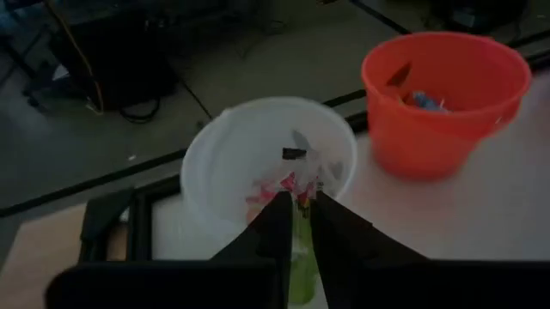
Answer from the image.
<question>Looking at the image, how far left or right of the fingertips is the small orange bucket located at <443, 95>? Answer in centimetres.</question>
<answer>right by 19.3 centimetres</answer>
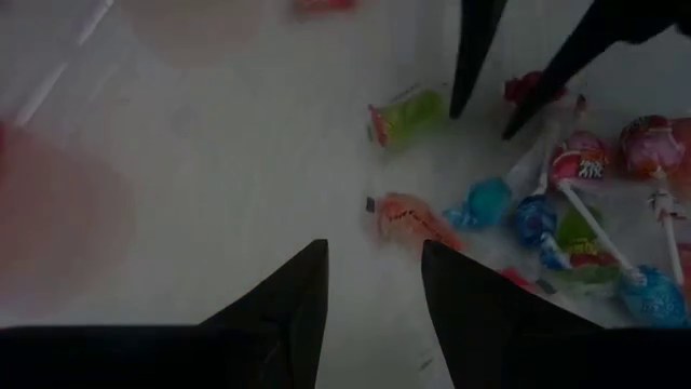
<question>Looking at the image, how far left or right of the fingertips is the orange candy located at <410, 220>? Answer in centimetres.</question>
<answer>right by 2.3 centimetres</answer>
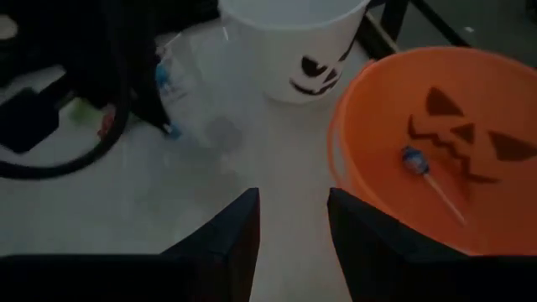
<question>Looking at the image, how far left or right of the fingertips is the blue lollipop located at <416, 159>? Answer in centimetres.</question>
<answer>right by 12.8 centimetres</answer>
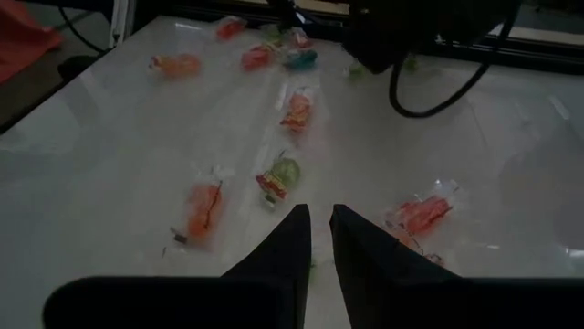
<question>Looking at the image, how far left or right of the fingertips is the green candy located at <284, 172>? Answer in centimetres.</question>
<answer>left by 2.0 centimetres</answer>
